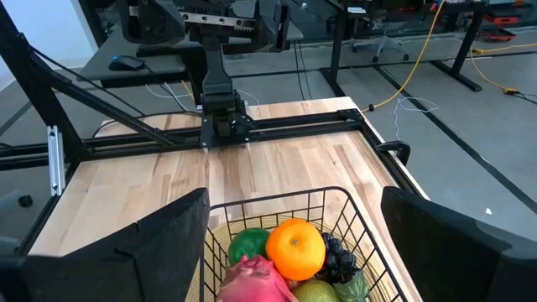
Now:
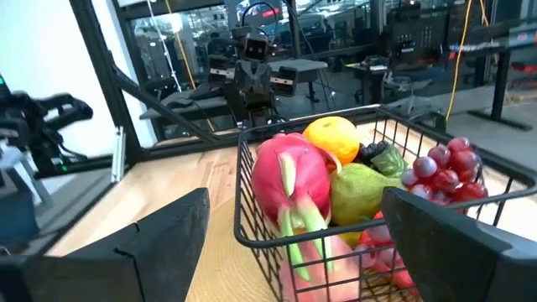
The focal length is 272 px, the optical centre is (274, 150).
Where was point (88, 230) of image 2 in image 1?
hidden
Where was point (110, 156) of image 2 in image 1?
[43, 151]
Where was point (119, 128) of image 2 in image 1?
[52, 128]
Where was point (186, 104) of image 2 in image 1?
[135, 67]
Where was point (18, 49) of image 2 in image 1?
out of view
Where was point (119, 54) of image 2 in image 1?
out of view
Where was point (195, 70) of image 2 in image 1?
out of view
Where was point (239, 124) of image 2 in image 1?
[199, 110]
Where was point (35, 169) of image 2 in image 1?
out of view
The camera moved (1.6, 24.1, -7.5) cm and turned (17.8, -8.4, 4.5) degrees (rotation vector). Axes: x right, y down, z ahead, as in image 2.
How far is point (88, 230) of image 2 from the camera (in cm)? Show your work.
In image 1: hidden, so can't triangulate
Depth by eye ≈ 46.3 cm
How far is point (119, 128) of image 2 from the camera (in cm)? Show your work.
In image 1: (52, 128)
Lens distortion: small
With the camera's turn undone = (52, 128) rotated by (-17.8, 8.4, -4.5) degrees = (108, 227)
Parallax in y = 227 - 128 = 99 px
Pixels from centre = 227 - 150 = 77 px
Depth = (focal length × move down - pixels from centre × move ahead) / parallax = (272 × 24.1 - 77 × (-7.5)) / 99 = (6555.2 - (-577.5)) / 99 = 7132.7 / 99 = 72.0 cm
